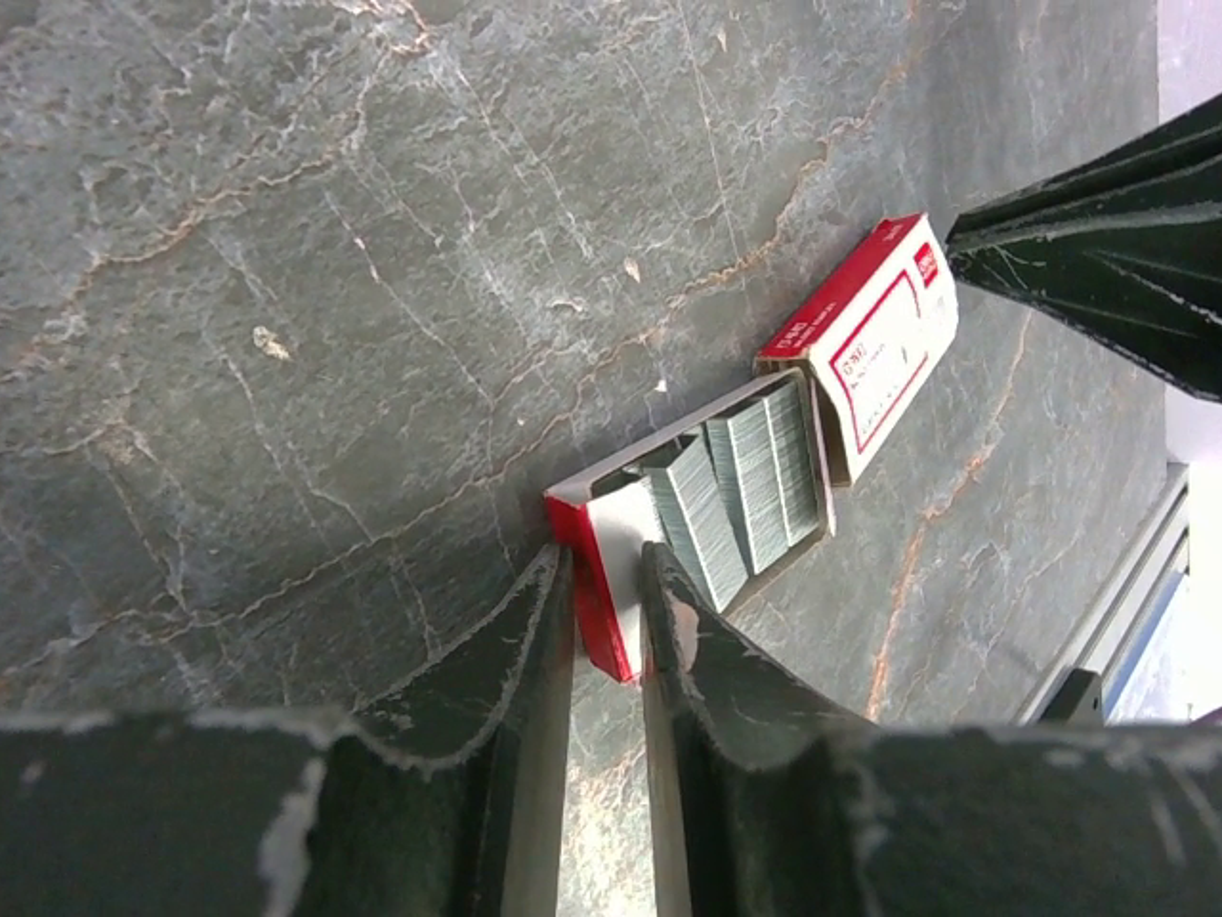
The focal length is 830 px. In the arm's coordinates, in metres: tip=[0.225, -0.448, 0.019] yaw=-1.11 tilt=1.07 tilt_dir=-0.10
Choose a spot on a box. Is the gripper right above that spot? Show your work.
Box: pixel (867, 335)
Spot straight below the gripper: (603, 564)
Offset right in the image ~ 0.075 m
Offset up in the image ~ 0.045 m
Image right, in the arm's axes = (cos(yaw), sin(yaw)) = (cos(-1.11), sin(-1.11)) = (0.445, -0.896)
Image up, in the arm's axes = (-sin(yaw), cos(yaw)) = (0.896, 0.445)
Move = offset right * image right + offset up * image up = 0.075 * (0.445, -0.896) + 0.045 * (0.896, 0.445) = (0.074, -0.047) m
Target = tip + move = (0.225, -0.448) + (0.074, -0.047) = (0.299, -0.495) m
Distance to move = sqrt(0.074**2 + (-0.047)**2) = 0.088 m
Lined up (within 0.02 m)? 0.088 >= 0.02, so no
